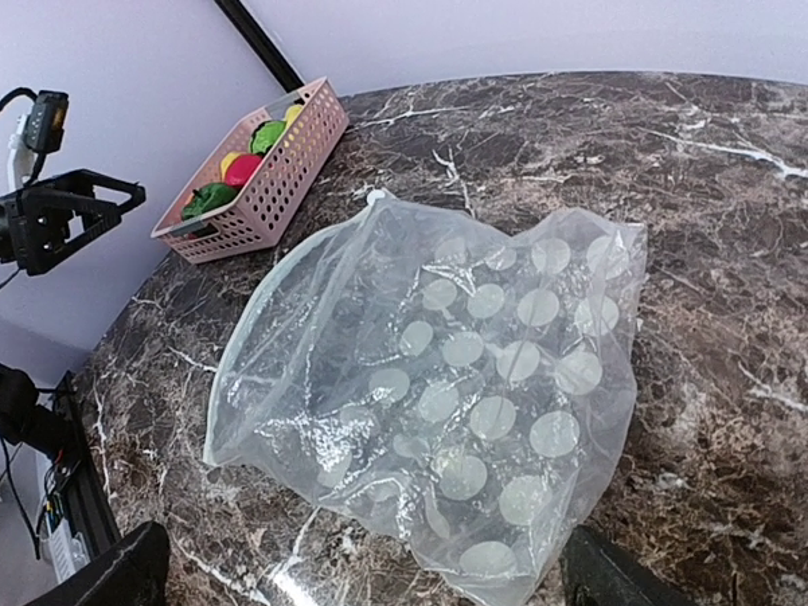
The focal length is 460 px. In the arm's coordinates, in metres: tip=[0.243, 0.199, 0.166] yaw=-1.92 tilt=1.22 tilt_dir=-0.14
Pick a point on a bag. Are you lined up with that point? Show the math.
Bag: pixel (424, 372)
Spot straight below the gripper: (513, 601)
Offset right in the picture ≈ -0.039 m
Offset up in the picture ≈ 0.154 m
Picture right, in the arm's axes = (cos(yaw), sin(yaw)) = (cos(-1.92), sin(-1.92)) = (-0.342, -0.940)
Picture up, in the arm's axes = (-sin(yaw), cos(yaw)) = (0.940, -0.342)
Move = offset right × picture right + offset up × picture up = -0.039 × (-0.342, -0.940) + 0.154 × (0.940, -0.342) = (0.158, -0.016) m
New position = tip + move = (0.243, 0.199) + (0.158, -0.016) = (0.401, 0.183) m
Distance to move = √(0.158² + (-0.016)²) = 0.159 m
Lined up (within 0.02 m)? 0.159 ≥ 0.02, so no
